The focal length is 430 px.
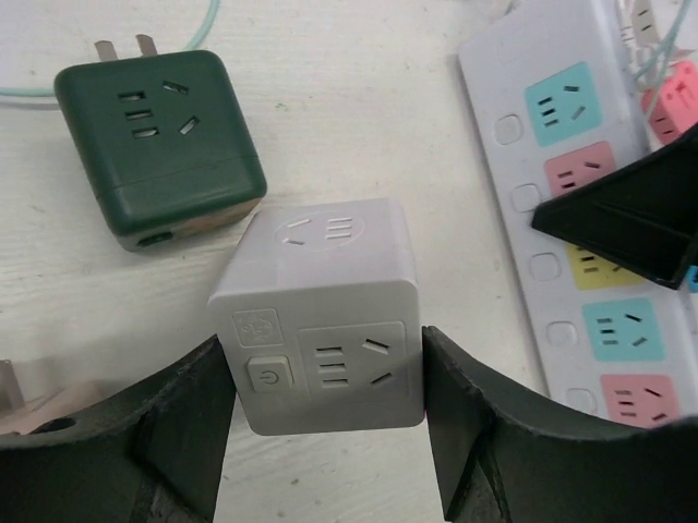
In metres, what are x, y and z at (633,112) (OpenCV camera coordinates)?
(0.136, -0.075, 0.207)

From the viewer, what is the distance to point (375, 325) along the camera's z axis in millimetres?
115

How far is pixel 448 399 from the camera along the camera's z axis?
10.8cm

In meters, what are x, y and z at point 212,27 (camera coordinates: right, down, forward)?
(-0.072, -0.119, 0.210)

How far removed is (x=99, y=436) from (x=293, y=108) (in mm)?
192

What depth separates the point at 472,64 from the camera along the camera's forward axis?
0.257 meters

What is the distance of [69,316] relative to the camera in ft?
0.571

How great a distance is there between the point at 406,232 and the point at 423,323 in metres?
0.115

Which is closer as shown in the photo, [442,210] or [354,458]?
[354,458]

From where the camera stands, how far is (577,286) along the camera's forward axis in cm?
24.0

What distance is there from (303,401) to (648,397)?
0.201m

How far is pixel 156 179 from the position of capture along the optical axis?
0.460ft

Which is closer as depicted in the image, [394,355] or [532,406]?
[532,406]

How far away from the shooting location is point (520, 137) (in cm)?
24.8

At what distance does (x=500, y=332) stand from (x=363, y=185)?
12.5 centimetres

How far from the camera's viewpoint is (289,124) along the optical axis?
0.222 meters

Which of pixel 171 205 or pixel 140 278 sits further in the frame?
pixel 140 278

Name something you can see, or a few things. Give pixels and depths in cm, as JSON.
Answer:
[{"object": "white cube adapter", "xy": [322, 317], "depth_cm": 11.4}, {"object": "strip", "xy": [566, 173], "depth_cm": 23.3}, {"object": "dark green adapter", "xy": [158, 131], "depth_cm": 14.2}]
